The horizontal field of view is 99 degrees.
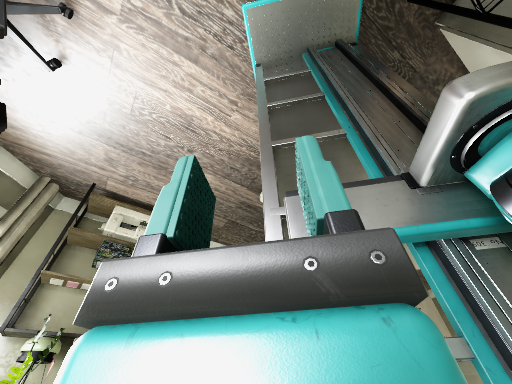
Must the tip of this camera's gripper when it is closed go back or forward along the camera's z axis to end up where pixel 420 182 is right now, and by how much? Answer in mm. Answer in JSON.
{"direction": "forward", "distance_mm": 240}

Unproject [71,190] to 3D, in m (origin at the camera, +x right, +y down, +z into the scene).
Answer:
(-1.732, -0.014, 2.056)

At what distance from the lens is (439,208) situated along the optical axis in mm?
346

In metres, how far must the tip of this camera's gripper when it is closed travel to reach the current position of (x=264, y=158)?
0.498

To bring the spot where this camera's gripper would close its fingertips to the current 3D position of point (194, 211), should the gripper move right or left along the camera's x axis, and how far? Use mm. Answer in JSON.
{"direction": "left", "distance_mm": 27}

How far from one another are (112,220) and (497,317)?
7.624ft

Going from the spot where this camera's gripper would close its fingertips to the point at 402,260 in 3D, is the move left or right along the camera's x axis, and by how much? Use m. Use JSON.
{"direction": "right", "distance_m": 0.041}

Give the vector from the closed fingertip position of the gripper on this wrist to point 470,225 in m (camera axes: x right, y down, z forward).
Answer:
(0.315, 0.061, 0.187)

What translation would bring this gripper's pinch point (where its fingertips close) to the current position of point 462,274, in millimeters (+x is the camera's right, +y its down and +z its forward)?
(296, 129, 180)

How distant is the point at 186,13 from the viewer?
113.6cm

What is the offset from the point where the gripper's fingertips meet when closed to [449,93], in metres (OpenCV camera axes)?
(0.254, -0.116, 0.154)

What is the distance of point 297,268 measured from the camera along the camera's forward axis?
61mm

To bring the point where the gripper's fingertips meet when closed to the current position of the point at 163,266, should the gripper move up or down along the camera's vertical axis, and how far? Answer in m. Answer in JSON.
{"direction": "down", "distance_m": 0.035}

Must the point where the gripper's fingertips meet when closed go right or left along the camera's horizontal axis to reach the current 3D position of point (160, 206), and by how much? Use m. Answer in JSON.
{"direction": "left", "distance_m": 0.039}

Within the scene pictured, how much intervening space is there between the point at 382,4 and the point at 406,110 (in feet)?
3.059

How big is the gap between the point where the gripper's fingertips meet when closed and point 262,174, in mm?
448

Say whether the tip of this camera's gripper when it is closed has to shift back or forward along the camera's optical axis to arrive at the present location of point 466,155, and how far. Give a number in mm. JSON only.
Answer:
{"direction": "forward", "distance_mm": 191}

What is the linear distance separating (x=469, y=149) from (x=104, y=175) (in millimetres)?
2305

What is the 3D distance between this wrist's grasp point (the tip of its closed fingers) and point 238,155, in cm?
170.6

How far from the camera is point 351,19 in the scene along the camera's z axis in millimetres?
1058
